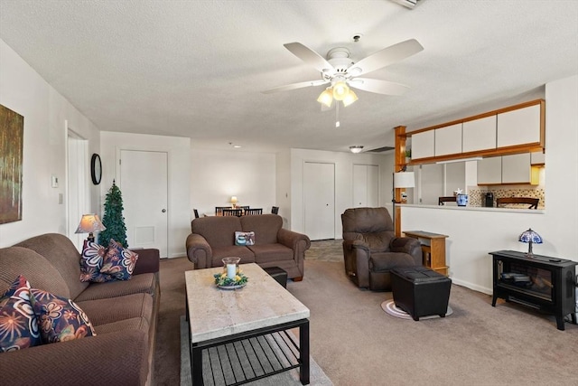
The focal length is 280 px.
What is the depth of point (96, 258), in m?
2.383
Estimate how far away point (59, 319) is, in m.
1.193
